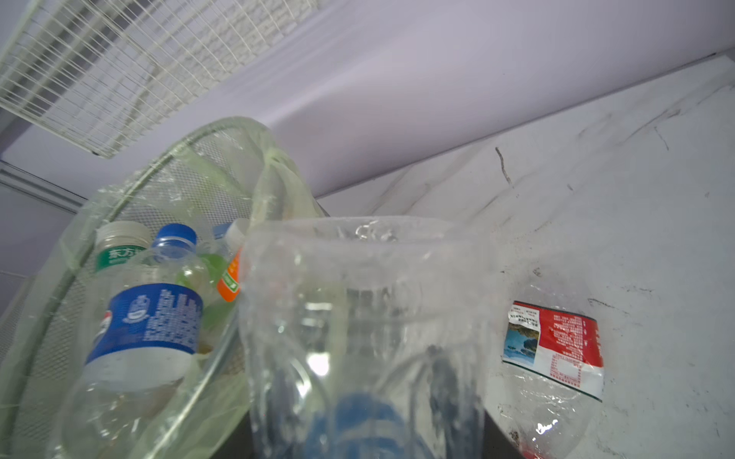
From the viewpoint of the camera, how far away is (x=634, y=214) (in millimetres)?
300

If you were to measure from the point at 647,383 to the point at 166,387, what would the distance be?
39.4cm

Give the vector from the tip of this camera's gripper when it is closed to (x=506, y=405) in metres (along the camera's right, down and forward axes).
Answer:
(0.154, 0.131, 0.182)

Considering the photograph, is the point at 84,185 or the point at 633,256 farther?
the point at 84,185

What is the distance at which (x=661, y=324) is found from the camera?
9.95 inches

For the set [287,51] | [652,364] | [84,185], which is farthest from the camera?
[84,185]

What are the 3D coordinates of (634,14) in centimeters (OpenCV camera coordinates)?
(33.3, -23.9, 31.5)

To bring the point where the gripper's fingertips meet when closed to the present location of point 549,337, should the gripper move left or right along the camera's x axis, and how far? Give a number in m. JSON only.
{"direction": "right", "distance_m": 0.183}

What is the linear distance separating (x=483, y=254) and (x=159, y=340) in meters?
0.35

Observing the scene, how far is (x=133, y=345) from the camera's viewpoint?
15.1cm

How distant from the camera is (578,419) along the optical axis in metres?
0.25

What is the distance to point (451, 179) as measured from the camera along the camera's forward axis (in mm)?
433

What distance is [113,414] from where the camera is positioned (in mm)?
136

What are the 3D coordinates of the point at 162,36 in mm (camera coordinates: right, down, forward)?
(-247, -215, 317)

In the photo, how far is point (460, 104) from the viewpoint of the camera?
41.1 centimetres

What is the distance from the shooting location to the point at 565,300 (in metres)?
0.29

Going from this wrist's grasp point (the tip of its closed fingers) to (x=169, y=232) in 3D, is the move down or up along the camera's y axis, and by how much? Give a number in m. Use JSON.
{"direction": "up", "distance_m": 0.044}

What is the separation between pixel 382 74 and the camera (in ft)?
1.22

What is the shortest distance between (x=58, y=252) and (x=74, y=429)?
199 millimetres

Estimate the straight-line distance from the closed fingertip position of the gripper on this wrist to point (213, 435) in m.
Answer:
0.08

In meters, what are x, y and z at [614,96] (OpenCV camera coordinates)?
(0.360, -0.171, 0.369)

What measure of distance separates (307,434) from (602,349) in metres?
0.34

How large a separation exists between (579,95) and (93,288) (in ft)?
2.14

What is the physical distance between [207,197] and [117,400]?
20.7 centimetres

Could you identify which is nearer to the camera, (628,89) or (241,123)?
(241,123)

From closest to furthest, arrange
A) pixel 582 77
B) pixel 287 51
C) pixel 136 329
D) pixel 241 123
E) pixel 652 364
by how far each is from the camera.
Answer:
pixel 136 329, pixel 241 123, pixel 652 364, pixel 287 51, pixel 582 77

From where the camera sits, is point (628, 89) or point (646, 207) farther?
point (628, 89)
